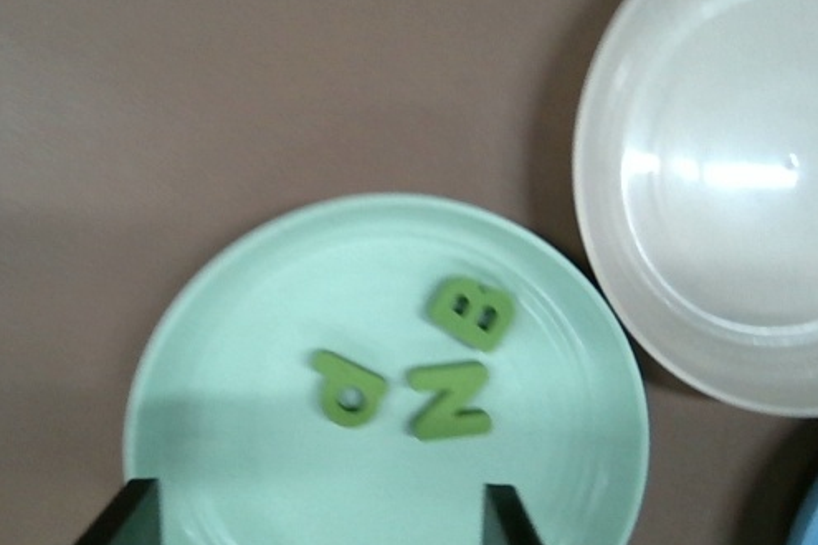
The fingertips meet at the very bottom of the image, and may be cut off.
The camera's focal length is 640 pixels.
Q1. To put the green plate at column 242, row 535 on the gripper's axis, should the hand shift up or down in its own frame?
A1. down

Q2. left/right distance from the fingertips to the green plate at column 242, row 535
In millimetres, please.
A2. 39 to the left

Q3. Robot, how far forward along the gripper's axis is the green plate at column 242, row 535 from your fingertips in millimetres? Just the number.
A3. 91

